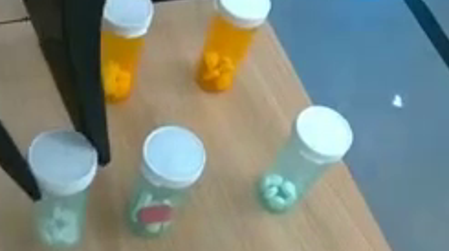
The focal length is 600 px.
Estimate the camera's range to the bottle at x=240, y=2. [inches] 11.5
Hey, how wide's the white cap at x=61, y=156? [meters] 0.025
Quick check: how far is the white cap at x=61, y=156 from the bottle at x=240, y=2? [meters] 0.130
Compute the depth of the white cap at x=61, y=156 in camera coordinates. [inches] 8.9
